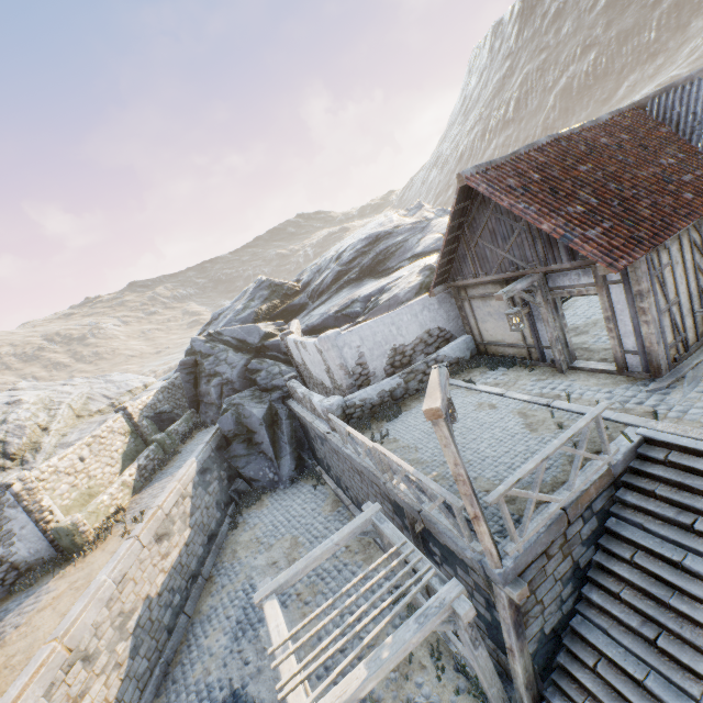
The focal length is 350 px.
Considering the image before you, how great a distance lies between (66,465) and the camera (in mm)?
13477

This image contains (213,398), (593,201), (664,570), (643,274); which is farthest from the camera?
(213,398)

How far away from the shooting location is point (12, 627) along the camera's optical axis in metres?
9.51

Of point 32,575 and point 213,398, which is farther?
point 213,398

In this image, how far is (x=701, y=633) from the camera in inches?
202

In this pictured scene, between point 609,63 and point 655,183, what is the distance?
90.4m

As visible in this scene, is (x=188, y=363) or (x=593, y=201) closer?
(x=593, y=201)

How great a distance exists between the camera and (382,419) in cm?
1169

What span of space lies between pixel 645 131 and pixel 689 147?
125 centimetres

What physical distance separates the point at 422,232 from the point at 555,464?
21.5 metres

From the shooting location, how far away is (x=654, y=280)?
752 centimetres

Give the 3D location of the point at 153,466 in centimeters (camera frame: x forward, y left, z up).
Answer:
(1645, 928, -537)

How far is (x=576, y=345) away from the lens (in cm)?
1104

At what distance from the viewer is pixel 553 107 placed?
2975 inches

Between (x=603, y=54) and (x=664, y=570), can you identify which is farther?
(x=603, y=54)

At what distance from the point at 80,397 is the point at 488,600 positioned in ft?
87.1

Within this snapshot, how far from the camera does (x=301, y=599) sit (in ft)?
34.8

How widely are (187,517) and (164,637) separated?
3771mm

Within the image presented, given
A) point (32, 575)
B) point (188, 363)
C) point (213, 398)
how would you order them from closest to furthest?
point (32, 575), point (213, 398), point (188, 363)

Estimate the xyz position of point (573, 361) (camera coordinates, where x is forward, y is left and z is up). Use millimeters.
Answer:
(9898, -6264, -294)

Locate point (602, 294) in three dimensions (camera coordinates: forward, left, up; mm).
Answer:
(8164, -5830, 1314)

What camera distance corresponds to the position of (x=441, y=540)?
7.38m

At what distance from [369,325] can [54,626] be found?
1176 centimetres
